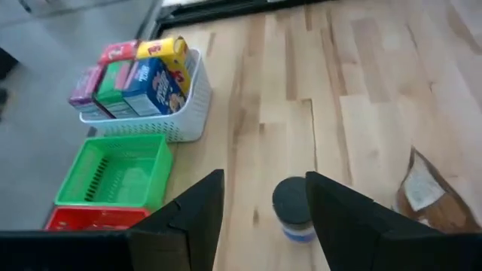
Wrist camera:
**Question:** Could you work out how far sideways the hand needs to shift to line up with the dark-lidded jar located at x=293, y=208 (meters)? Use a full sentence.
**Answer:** To line the gripper up with the dark-lidded jar located at x=293, y=208, it needs to move 0.034 m right.

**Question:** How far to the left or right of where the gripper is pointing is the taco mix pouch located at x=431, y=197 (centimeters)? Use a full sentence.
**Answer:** To line the gripper up with the taco mix pouch located at x=431, y=197, it needs to move 16.5 cm right.

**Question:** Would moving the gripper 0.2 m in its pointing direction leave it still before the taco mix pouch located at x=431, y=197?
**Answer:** No.

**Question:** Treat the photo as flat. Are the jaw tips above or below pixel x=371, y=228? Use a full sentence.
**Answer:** The jaw tips appear above pixel x=371, y=228 in the photo.

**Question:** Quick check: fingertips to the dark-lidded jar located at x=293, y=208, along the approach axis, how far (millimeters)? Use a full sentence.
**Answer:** For the fingertips to be even with the dark-lidded jar located at x=293, y=208, the arm must advance 86 mm.

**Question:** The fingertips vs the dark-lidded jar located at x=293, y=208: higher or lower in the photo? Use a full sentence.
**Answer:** In the photo, the fingertips appear higher than the dark-lidded jar located at x=293, y=208.

